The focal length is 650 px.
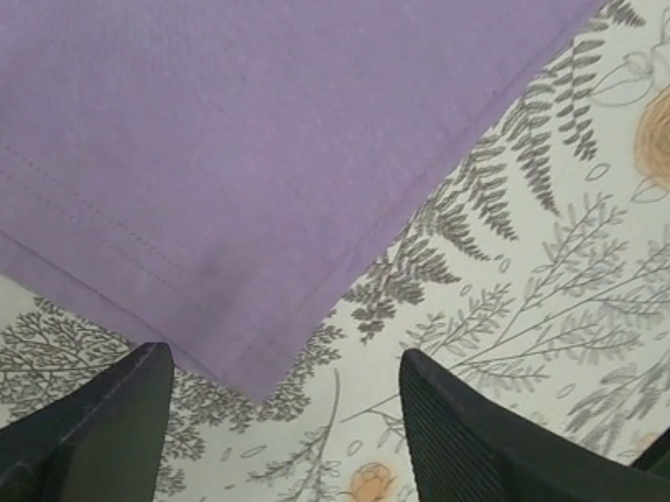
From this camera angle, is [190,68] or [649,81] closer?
[190,68]

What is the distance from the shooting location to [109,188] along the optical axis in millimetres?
181

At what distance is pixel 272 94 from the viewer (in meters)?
0.189

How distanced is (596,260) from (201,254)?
0.149 m

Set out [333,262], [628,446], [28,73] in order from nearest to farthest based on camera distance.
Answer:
[28,73] < [333,262] < [628,446]

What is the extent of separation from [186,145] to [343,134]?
0.048 metres

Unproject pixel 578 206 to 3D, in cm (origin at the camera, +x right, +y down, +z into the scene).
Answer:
(8.7, -1.6, 23.9)

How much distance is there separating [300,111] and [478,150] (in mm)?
63

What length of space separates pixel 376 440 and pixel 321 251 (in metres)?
0.081

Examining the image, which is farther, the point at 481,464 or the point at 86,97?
the point at 86,97

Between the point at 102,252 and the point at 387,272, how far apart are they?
0.093 m

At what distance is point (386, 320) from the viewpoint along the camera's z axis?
0.745ft

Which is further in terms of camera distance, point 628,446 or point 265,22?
point 628,446

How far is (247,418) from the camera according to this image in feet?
0.724

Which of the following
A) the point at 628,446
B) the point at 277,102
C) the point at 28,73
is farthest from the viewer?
the point at 628,446

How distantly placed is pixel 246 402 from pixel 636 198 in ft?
0.528

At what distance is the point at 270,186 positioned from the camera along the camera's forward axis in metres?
0.198

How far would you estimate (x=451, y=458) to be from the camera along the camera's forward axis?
10.0cm

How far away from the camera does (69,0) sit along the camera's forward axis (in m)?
0.164

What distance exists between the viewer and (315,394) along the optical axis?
22.7 centimetres

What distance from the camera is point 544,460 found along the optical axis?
8.3 centimetres

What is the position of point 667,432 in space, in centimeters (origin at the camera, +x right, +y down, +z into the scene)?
(15.0, 8.2, 29.7)

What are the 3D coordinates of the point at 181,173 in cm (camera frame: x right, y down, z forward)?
(-4.5, -2.2, 18.7)
